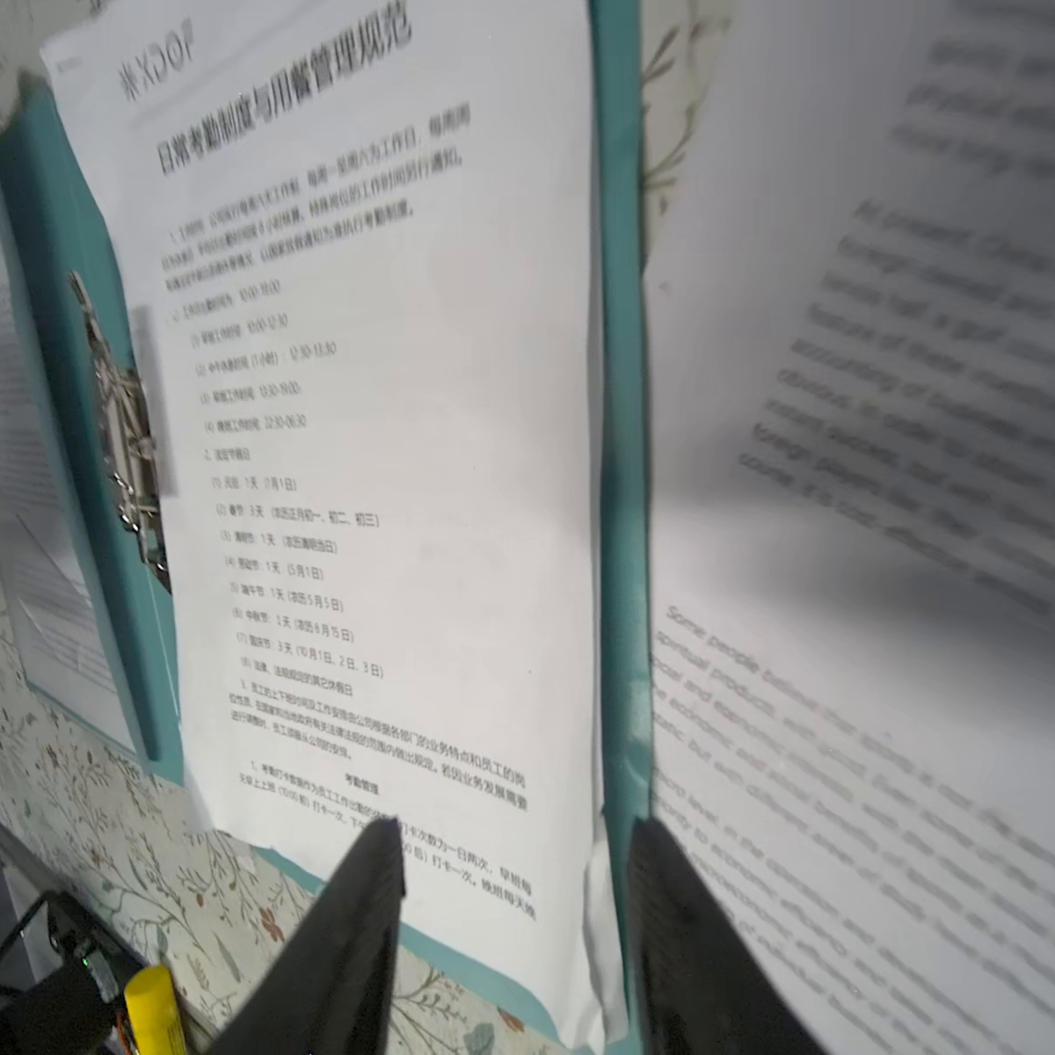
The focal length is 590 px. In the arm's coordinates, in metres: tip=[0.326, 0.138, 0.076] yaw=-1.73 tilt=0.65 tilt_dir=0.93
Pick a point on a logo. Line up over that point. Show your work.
Logo: at (160, 61)
Going straight down, the gripper lands at: (644, 701)
Offset right in the picture ≈ -0.162 m
Offset up in the picture ≈ 0.165 m
Picture right, in the arm's axes = (cos(yaw), sin(yaw)) = (cos(-1.73), sin(-1.73)) = (-0.159, -0.987)
Picture up, in the arm's axes = (-sin(yaw), cos(yaw)) = (0.987, -0.159)
Move = offset right × picture right + offset up × picture up = -0.162 × (-0.159, -0.987) + 0.165 × (0.987, -0.159) = (0.189, 0.134) m
New position = tip + move = (0.326, 0.138) + (0.189, 0.134) = (0.515, 0.272) m
Distance to move = √(0.189² + 0.134²) = 0.232 m
Lined up to begin with (within 0.02 m)? 0.232 ≥ 0.02, so no
